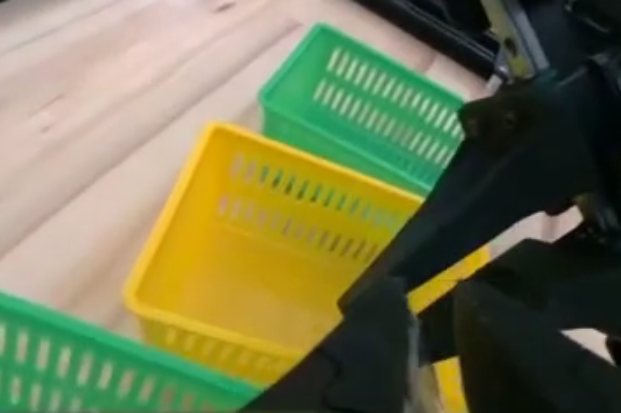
(1) Compute the lateral displacement of the yellow bin at (x=277, y=224) from the center of the fingertips.
Solution: left: 6.7 cm
(2) Along the approach axis only, how far from the fingertips to the yellow bin at (x=277, y=224)?
Solution: 18.7 cm
(3) Is the green bin at (x=354, y=108) positioned to the left or right of the gripper in this frame?
Solution: left
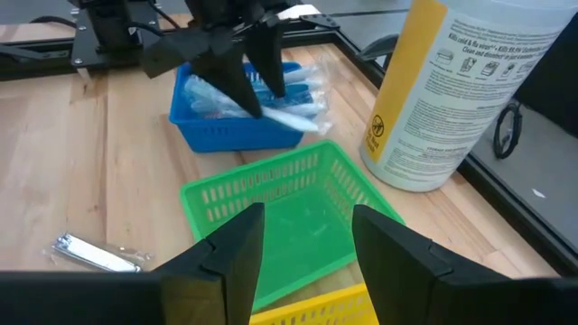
(4) Compute the lateral displacement of the blue bin at (x=213, y=134) from the center of the fingertips.
Solution: left: 8.9 cm
(5) Along the approach axis only, how far from the fingertips to the blue bin at (x=213, y=134)?
Solution: 20.9 cm
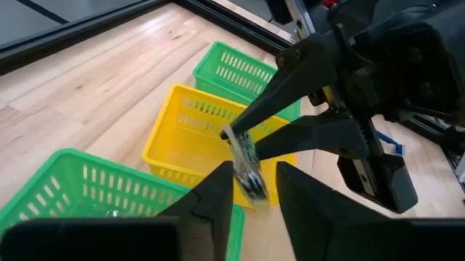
(6) Compute the lateral displacement of the yellow bin at (x=186, y=151) from the center of the fingertips.
Solution: left: 6.8 cm
(7) Along the approach axis only, how far from the fingertips to the green bin at (x=233, y=76)?
Solution: 30.8 cm
